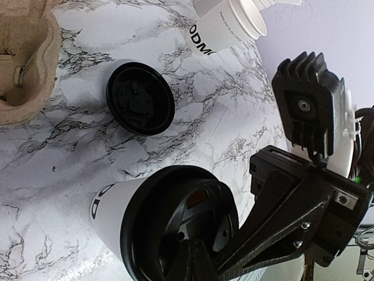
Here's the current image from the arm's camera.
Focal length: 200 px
Question: Which sits closer to the camera, the spot at <97, 7> or the round black plastic lid at <180, 222>, in this frame?
(A) the spot at <97, 7>
(B) the round black plastic lid at <180, 222>
Answer: (B)

Question: Which sits closer to the camera, the spot at <162, 7> or the spot at <64, 186>, in this frame?
(A) the spot at <64, 186>
(B) the spot at <162, 7>
Answer: (A)

Question: Which sits closer to the camera, the spot at <321, 163> or the spot at <78, 174>, in this frame?
(A) the spot at <78, 174>
(B) the spot at <321, 163>
Answer: (B)

Question: Which sits closer to the camera, the spot at <38, 17> or the spot at <170, 22>, in this frame?
(A) the spot at <170, 22>
(B) the spot at <38, 17>
Answer: (B)

Question: Give an estimate of the distance between the spot at <162, 7> and the round black plastic lid at <180, 222>.
(A) 72 cm
(B) 17 cm
(C) 35 cm
Answer: (C)

